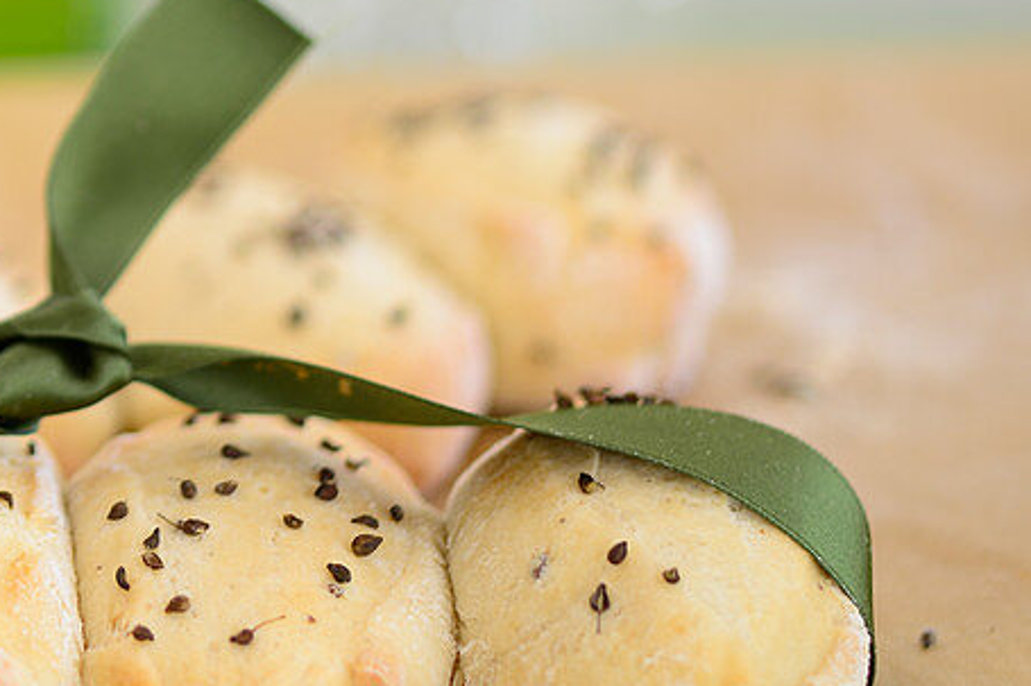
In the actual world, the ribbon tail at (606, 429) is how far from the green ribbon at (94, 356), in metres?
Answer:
I'd say 0.070 metres.
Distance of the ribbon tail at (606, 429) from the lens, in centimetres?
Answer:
52.9 centimetres or so.
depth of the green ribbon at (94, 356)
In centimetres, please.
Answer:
Estimated at 55.0 centimetres.
